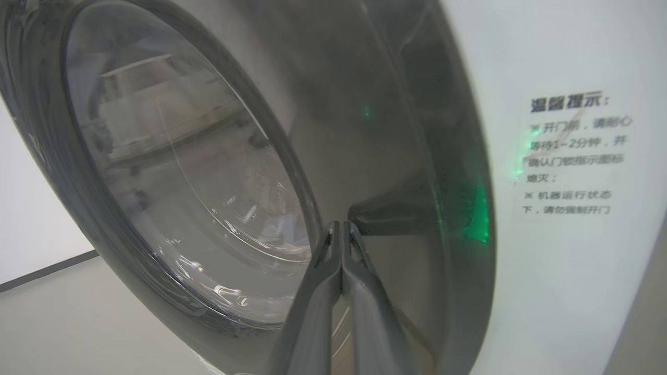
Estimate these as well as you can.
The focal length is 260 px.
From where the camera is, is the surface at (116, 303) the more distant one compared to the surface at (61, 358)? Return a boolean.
true

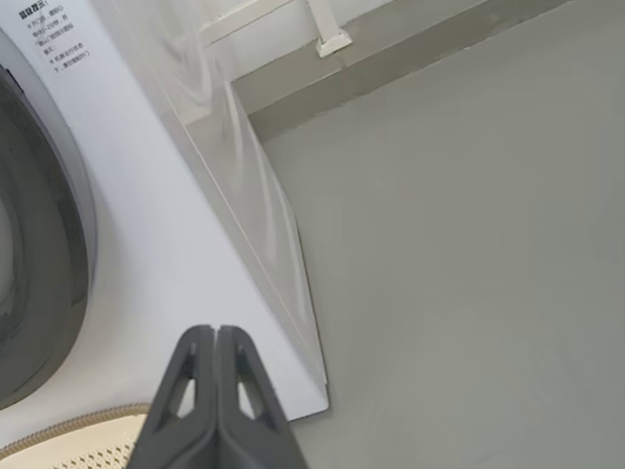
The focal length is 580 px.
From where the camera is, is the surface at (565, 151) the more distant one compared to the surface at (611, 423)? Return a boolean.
true

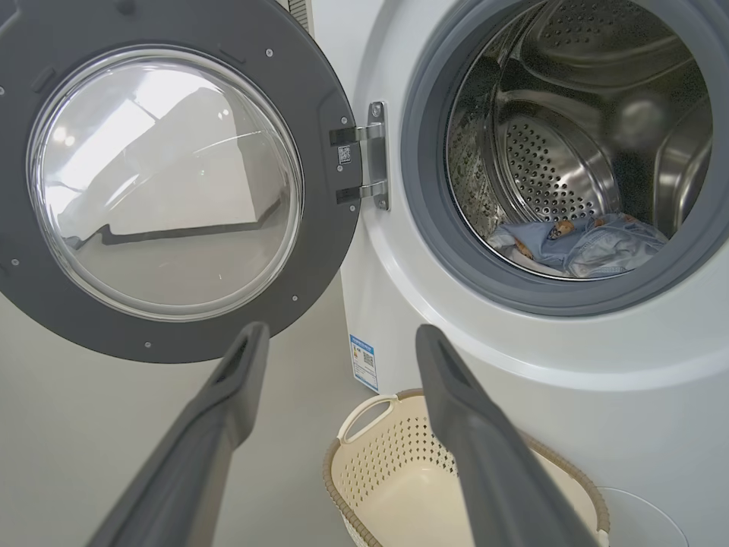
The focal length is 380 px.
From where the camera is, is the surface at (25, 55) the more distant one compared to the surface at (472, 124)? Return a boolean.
false

